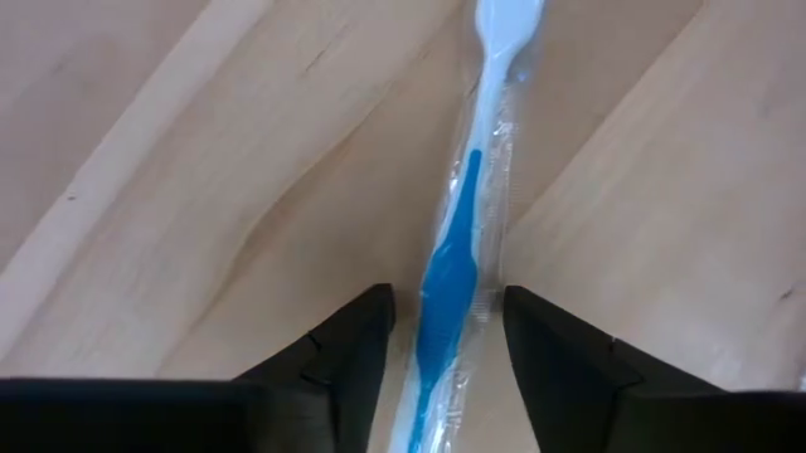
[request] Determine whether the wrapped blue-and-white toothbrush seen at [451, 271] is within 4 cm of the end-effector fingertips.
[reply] Yes
